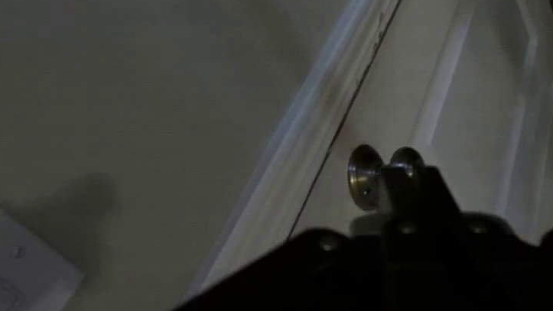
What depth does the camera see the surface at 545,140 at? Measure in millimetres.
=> 1171 millimetres
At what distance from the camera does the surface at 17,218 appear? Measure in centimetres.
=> 30.1 centimetres
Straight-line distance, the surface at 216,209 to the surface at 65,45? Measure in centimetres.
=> 14.8 centimetres
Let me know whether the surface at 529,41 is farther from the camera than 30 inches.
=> yes
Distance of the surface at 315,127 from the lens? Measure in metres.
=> 0.488 metres
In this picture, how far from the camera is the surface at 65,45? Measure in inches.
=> 13.1 inches
